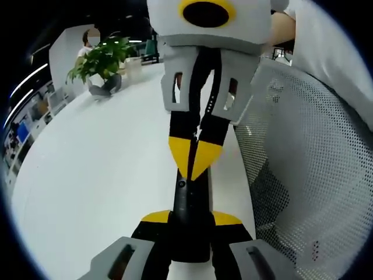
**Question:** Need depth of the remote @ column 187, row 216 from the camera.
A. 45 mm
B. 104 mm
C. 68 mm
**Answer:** B

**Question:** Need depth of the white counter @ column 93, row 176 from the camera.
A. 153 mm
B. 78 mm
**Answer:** A

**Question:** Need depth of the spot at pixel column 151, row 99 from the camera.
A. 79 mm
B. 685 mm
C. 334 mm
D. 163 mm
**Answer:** C

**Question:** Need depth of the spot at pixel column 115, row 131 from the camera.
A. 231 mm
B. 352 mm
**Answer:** A

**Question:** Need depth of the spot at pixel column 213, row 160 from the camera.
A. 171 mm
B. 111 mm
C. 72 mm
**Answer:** B

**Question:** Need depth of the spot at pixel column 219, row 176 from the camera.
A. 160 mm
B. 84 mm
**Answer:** A

